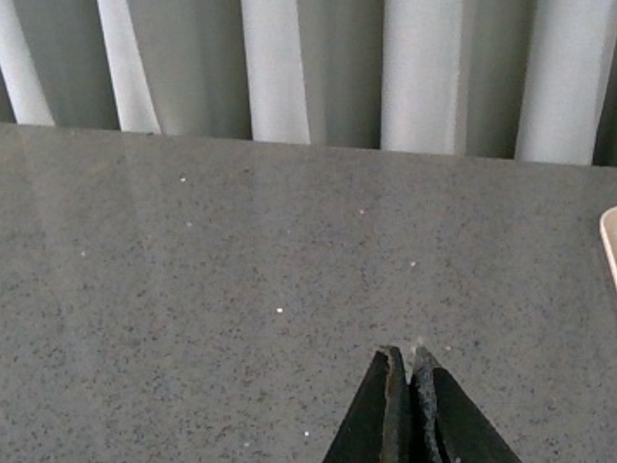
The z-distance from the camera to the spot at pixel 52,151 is 69 cm.
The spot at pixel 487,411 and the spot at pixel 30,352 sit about 29 cm from each other.
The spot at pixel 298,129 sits 68 cm from the camera.
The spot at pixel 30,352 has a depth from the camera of 45 cm.
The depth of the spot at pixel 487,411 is 39 cm.
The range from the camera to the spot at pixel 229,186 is 62 cm.
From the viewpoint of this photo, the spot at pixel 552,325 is 46 cm away.
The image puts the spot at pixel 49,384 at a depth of 42 cm.
